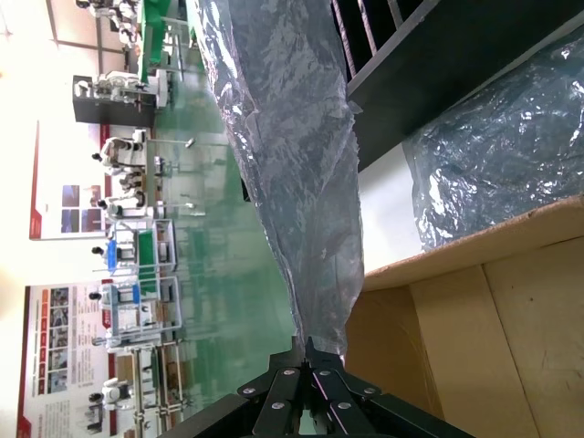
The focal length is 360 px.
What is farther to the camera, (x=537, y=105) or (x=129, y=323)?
(x=129, y=323)

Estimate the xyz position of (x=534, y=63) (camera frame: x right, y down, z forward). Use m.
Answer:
(0.247, -0.155, 0.357)

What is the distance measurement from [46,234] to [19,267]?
707 millimetres

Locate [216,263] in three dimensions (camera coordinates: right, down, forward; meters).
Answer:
(-0.851, 0.537, 4.191)

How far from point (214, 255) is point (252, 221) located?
4.181 ft

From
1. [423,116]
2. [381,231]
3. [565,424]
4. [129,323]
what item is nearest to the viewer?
[565,424]

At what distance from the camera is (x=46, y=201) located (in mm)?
6469

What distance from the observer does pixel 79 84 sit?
21.101 ft

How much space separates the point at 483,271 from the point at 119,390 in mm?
6657

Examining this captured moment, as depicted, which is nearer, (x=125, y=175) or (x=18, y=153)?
(x=125, y=175)

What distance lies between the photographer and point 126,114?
6732mm

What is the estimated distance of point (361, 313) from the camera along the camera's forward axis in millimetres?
465

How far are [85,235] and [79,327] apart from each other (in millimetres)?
1620

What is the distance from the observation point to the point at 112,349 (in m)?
5.762

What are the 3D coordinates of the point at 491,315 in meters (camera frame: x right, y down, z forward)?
(0.230, 0.112, 0.404)

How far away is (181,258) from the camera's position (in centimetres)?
599.5

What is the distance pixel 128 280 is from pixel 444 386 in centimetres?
649.8

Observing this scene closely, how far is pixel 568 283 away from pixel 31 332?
25.033ft

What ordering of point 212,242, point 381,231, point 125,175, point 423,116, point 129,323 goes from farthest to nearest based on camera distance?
1. point 129,323
2. point 125,175
3. point 212,242
4. point 381,231
5. point 423,116

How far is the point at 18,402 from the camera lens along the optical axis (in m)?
5.828

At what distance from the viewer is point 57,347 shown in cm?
610.6

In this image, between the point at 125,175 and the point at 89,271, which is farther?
the point at 89,271

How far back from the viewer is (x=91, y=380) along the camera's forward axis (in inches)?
241.81
